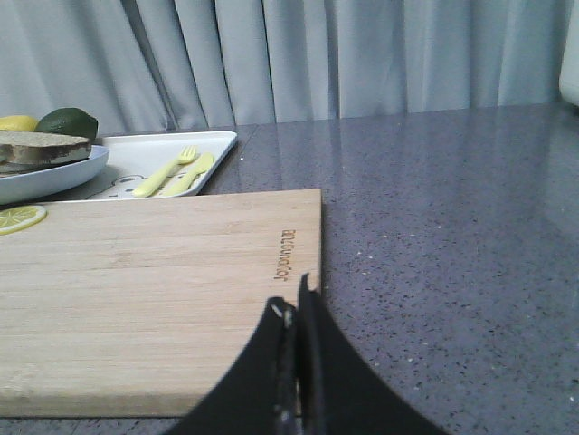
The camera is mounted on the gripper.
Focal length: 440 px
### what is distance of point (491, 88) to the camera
0.712 m.

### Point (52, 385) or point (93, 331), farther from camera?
Point (93, 331).

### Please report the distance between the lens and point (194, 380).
0.207 m.

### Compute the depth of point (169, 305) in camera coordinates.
0.262 m.

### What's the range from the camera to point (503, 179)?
0.437 m.

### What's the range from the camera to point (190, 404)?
0.203 m.

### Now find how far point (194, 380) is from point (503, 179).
0.358 m.

